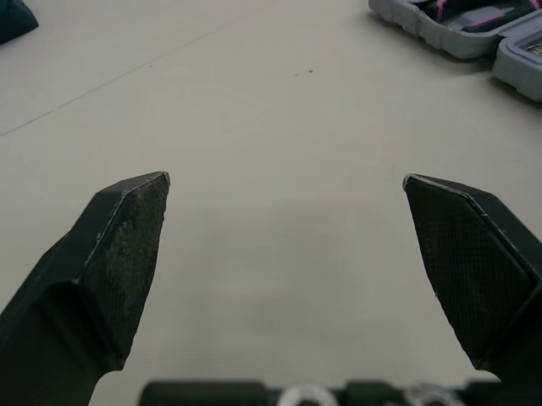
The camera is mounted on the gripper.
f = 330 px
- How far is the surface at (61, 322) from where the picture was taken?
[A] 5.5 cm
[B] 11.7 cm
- [A]
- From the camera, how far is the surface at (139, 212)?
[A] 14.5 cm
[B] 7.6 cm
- [B]
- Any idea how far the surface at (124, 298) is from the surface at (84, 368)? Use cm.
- 1.4 cm
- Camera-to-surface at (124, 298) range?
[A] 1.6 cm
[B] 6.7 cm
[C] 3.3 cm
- [B]
